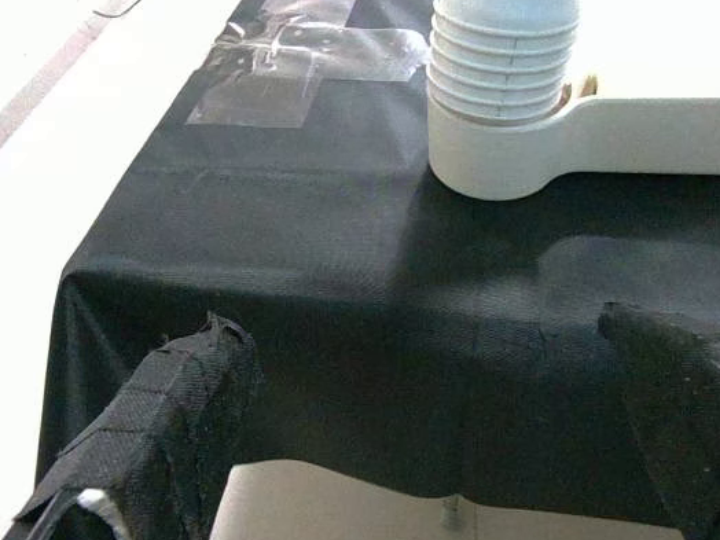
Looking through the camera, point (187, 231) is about 19.2 cm away.
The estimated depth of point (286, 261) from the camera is 18.2 cm.
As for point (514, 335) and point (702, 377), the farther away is point (514, 335).
